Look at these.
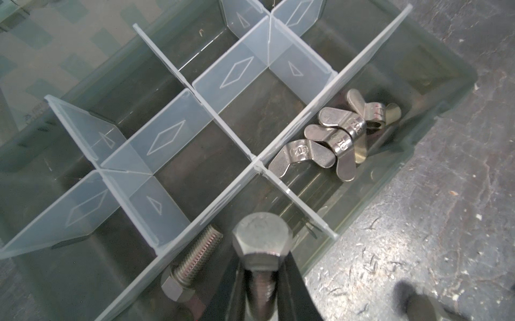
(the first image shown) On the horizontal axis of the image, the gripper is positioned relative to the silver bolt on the right.
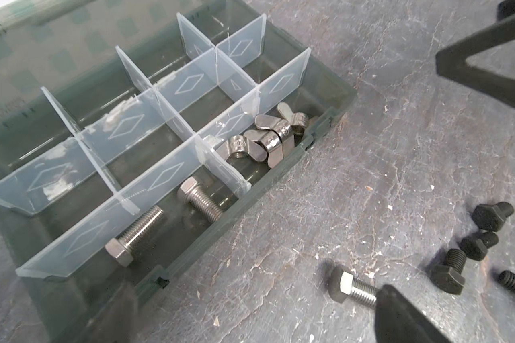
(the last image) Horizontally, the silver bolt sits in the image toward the left.
